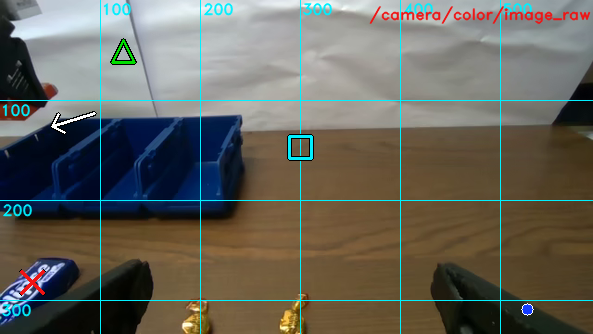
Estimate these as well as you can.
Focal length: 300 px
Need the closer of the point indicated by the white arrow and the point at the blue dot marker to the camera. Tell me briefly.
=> The point at the blue dot marker is in front.
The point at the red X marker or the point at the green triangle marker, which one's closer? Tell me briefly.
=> The point at the red X marker, I think.
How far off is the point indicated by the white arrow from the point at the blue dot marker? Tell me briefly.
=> Looks like 583 mm.
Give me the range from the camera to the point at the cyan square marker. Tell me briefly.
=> About 550 mm.
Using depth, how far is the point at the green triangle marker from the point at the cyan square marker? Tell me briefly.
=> About 359 mm, straight-line.
